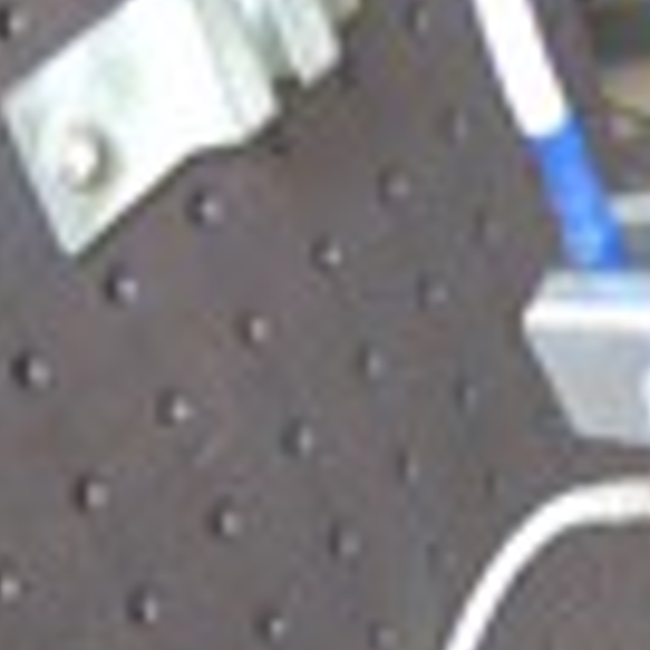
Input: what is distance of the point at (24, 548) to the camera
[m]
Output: 0.207
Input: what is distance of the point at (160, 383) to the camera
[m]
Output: 0.224
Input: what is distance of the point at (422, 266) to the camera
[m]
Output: 0.264
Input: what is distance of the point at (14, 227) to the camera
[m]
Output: 0.203
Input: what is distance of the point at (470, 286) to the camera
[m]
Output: 0.274
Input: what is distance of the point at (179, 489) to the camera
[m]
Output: 0.227
